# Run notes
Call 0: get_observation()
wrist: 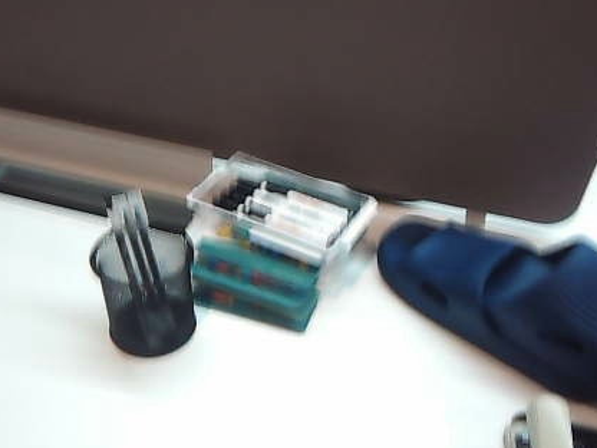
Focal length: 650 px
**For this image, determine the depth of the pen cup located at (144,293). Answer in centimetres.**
57.5

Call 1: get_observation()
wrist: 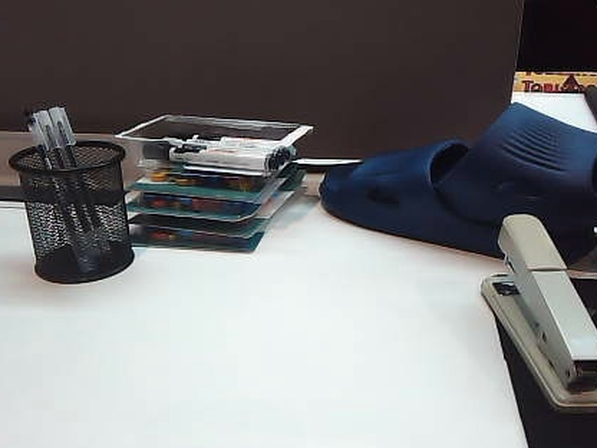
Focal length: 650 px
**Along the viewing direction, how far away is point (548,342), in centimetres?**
40.1

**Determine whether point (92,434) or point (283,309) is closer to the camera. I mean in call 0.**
point (92,434)

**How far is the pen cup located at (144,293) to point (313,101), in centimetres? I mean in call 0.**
29.9

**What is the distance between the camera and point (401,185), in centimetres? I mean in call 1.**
61.1

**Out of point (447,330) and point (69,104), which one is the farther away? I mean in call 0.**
point (69,104)

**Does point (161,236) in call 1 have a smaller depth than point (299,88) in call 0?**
yes

